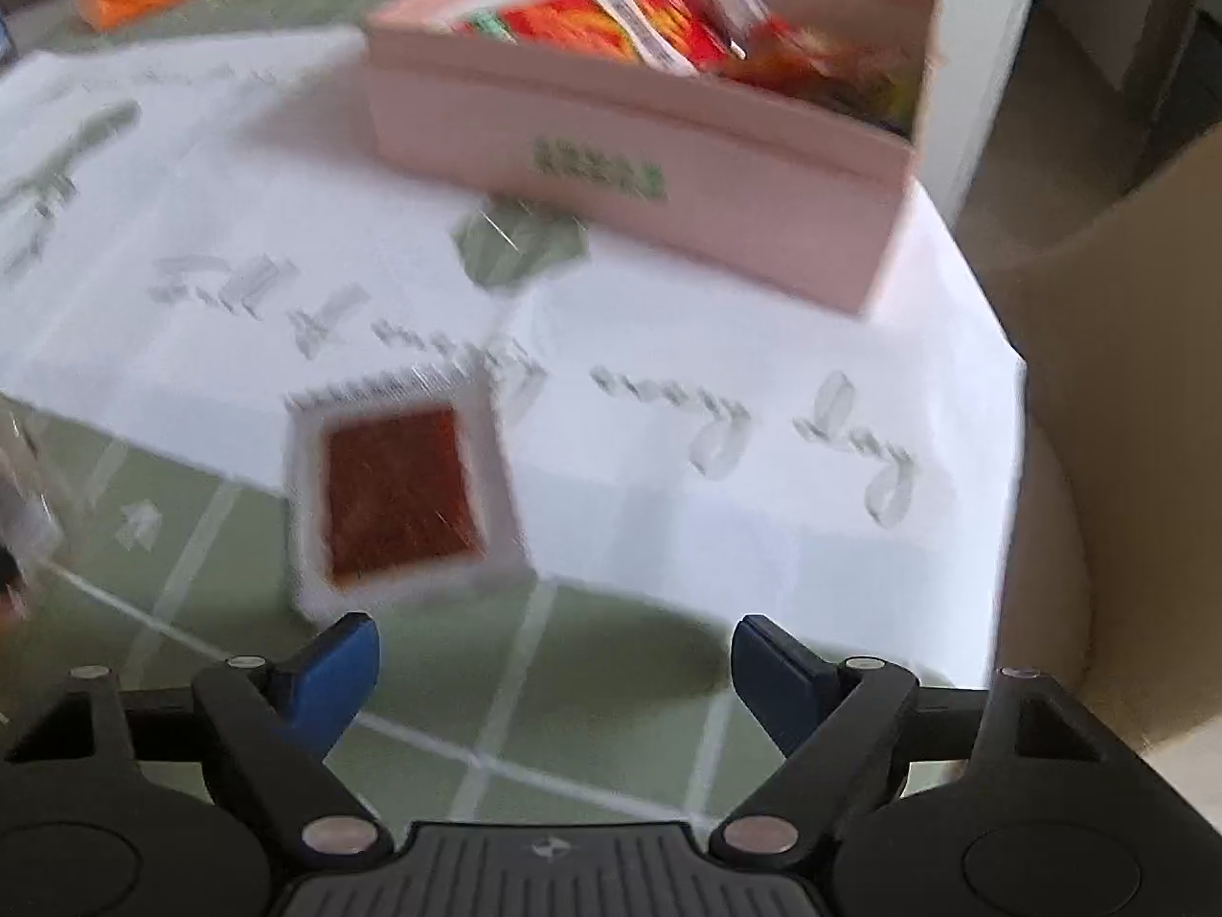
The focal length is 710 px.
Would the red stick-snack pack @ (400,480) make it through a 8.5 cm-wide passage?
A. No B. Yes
B
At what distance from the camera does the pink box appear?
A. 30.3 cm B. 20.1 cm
B
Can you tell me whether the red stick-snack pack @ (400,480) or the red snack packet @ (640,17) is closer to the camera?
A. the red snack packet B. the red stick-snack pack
B
